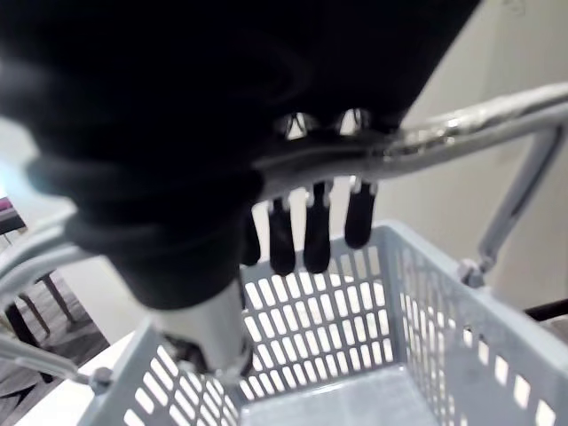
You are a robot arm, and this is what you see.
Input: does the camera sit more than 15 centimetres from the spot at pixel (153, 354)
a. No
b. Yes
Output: b
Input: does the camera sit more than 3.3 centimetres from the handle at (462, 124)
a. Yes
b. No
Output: a
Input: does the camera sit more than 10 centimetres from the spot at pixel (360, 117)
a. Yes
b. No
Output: b
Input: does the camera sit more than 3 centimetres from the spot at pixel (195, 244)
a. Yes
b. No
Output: a
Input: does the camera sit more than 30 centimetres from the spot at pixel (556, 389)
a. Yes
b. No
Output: b
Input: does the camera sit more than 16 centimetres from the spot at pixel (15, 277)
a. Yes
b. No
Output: b
